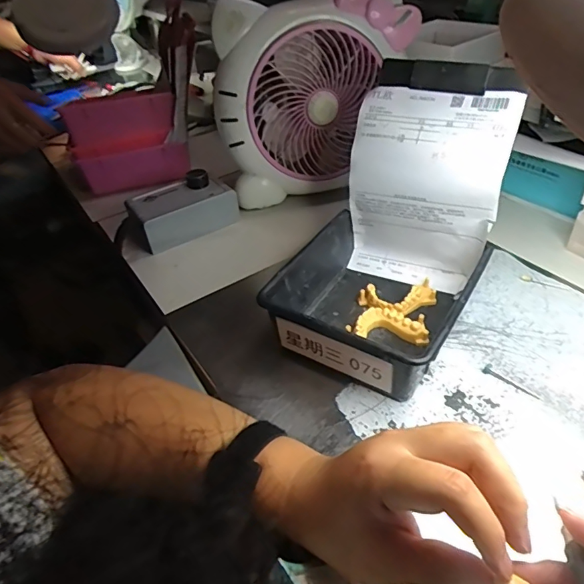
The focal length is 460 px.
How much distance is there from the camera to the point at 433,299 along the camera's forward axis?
48.1 cm

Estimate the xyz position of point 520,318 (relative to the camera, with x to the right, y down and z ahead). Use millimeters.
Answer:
(228, 26, 460)

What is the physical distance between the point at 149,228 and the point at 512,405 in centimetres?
43.8

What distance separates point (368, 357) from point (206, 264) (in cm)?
30.8

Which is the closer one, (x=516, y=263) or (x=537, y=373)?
(x=537, y=373)

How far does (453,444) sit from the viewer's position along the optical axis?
23.6 centimetres

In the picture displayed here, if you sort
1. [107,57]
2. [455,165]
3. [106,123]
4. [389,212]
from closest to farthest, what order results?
[455,165], [389,212], [106,123], [107,57]

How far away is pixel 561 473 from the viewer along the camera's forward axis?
33.3cm

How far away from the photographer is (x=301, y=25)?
1.797 ft

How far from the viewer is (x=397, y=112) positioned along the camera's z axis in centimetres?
45.4

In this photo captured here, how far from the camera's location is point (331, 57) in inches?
22.99

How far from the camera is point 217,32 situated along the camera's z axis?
1.808 feet

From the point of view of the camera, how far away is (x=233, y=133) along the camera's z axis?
597mm

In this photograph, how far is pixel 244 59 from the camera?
21.69 inches

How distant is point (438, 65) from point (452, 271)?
20.2cm

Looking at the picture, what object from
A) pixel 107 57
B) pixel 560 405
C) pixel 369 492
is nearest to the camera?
pixel 369 492

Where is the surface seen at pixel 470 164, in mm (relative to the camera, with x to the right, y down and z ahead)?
(162, -116, 418)

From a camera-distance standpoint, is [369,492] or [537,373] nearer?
[369,492]

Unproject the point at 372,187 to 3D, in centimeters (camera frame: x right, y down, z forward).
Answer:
(8.4, -10.9, 48.1)

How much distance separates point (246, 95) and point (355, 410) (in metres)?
0.40

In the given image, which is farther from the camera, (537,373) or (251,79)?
(251,79)

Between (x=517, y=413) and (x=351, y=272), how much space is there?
23.1cm

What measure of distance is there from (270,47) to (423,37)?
20.8 centimetres
